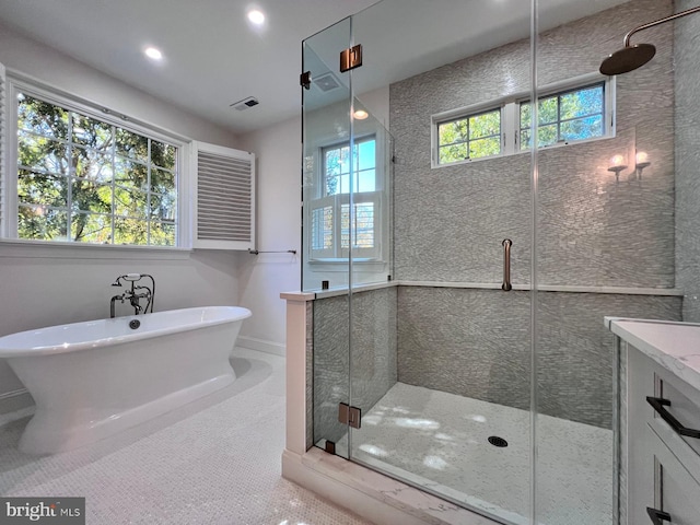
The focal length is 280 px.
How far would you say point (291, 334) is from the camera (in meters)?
1.37

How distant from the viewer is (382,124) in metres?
2.46

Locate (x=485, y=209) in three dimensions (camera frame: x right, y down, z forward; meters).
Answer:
(1.03, -0.41, 2.12)

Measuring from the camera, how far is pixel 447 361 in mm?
2209

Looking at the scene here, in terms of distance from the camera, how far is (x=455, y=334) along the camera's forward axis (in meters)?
2.19

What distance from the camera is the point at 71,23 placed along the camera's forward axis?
188 centimetres

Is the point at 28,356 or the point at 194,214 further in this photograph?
the point at 194,214

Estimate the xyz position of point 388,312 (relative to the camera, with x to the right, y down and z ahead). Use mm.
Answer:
(320, 410, 2283)

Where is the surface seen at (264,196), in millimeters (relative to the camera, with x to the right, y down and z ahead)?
(-1028, -793, 3320)

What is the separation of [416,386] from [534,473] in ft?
3.68

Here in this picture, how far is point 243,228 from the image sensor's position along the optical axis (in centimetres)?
328

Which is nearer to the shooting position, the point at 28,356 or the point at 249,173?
the point at 28,356

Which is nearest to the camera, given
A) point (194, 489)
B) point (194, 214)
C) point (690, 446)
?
point (690, 446)

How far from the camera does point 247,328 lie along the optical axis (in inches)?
134

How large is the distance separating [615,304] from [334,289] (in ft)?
5.62

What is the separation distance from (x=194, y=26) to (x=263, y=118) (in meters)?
1.22

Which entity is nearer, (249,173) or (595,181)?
(595,181)

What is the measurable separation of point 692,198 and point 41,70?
166 inches

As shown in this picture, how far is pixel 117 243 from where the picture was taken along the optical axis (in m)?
2.52

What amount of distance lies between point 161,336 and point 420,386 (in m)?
1.99

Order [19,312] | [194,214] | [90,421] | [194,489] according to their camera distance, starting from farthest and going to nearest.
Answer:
[194,214] → [19,312] → [90,421] → [194,489]

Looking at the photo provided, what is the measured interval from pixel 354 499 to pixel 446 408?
103 cm

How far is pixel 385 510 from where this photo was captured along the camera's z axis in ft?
3.65
